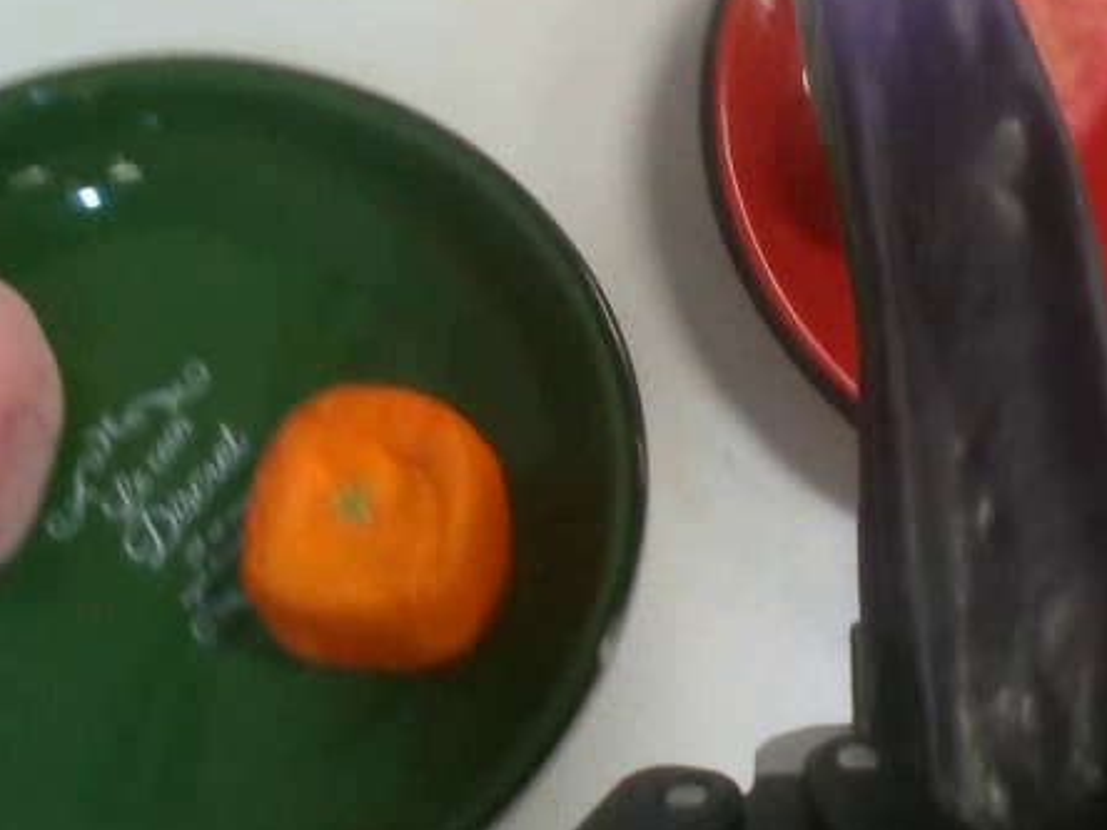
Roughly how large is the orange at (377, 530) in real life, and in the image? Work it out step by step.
Actual size: about 6.4 cm
Edge pixels: (368, 666), (388, 387)
Apparent size = sqrt((388 - 368)^2 + (666 - 387)^2) = 280 px
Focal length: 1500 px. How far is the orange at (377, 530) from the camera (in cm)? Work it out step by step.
Depth = focal length * actual size / apparent size = 1500 * 6.4 / 280 = 34.3 cm
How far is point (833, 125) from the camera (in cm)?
18.1
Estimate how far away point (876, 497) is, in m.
0.169
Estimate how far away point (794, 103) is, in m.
0.410
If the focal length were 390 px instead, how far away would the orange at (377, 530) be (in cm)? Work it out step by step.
Depth = focal length * actual size / apparent size = 390 * 6.4 / 280 = 8.9 cm
